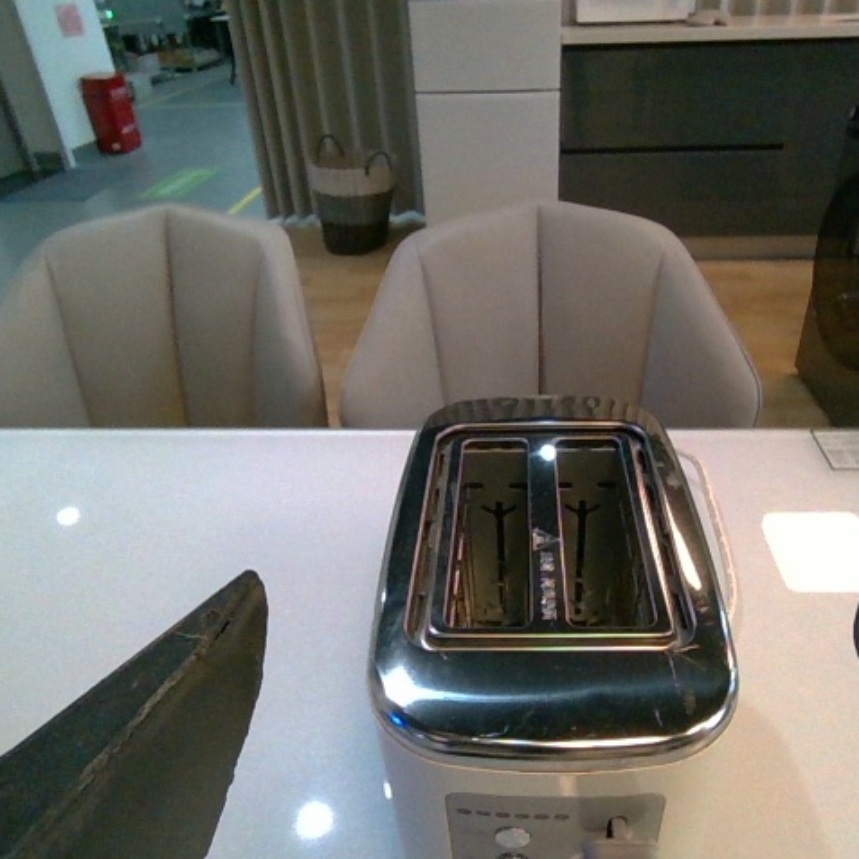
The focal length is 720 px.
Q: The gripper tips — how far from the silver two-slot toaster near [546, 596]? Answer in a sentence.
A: From the fingertips, the distance to the silver two-slot toaster near [546, 596] comes to 220 millimeters.
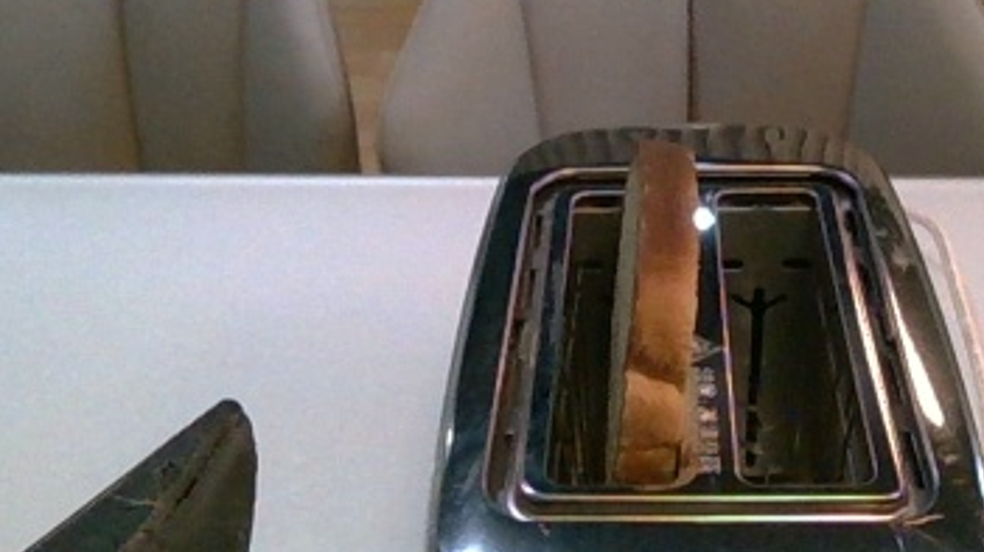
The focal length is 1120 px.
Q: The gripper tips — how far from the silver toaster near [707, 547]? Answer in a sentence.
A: From the fingertips, the distance to the silver toaster near [707, 547] comes to 194 millimeters.
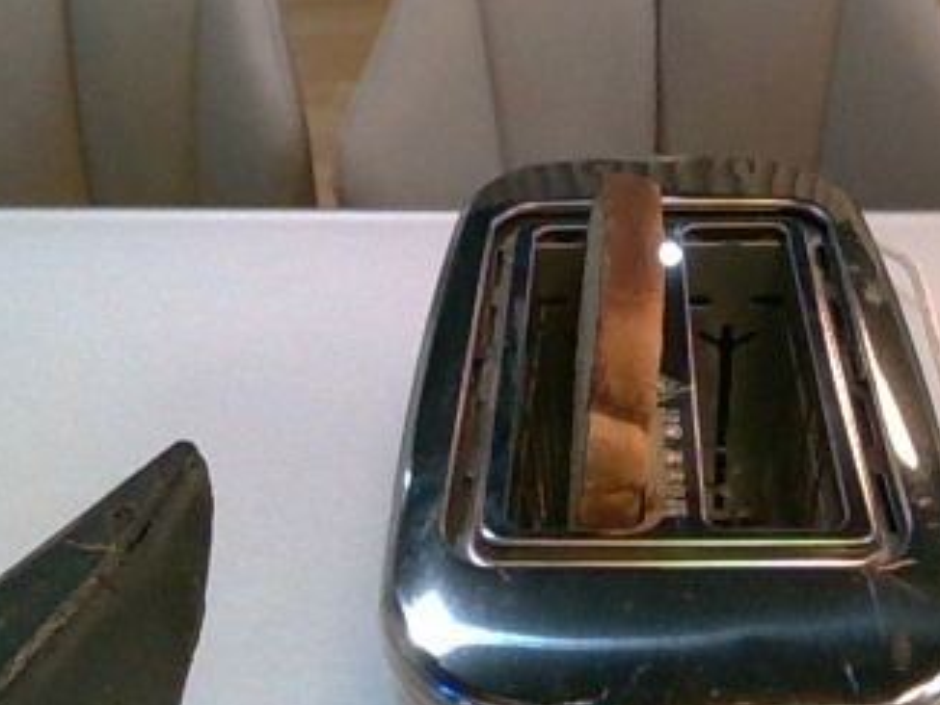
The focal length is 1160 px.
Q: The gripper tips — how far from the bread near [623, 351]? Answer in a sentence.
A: From the fingertips, the distance to the bread near [623, 351] comes to 210 millimeters.
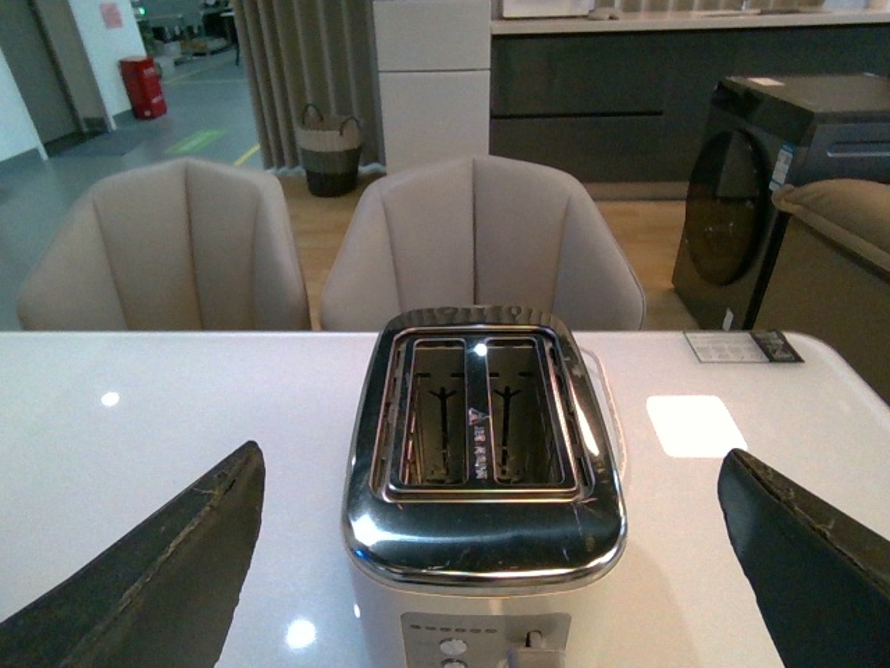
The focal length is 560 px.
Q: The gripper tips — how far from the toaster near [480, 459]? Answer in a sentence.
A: From the fingertips, the distance to the toaster near [480, 459] comes to 220 millimeters.
